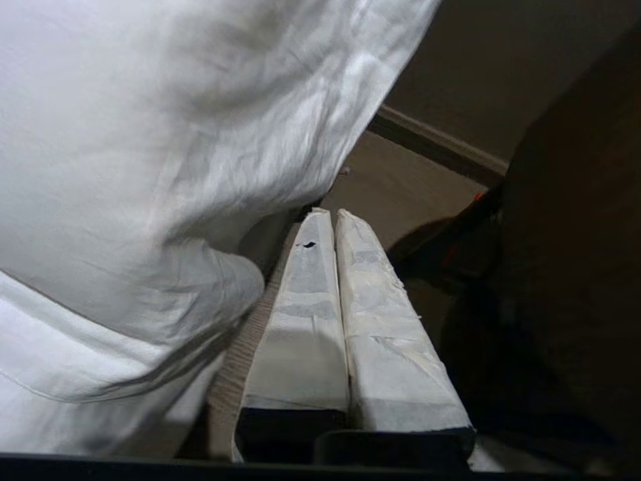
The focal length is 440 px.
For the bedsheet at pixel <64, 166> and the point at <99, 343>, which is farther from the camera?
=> The point at <99, 343>
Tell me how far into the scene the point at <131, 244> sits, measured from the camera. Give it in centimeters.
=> Around 16.1 centimeters
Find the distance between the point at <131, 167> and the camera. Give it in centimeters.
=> Around 15.5 centimeters
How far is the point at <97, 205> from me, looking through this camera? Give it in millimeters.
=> Around 154 millimeters
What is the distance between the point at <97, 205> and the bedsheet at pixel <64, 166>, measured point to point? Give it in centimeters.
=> Around 1.7 centimeters
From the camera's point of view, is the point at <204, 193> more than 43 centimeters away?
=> No
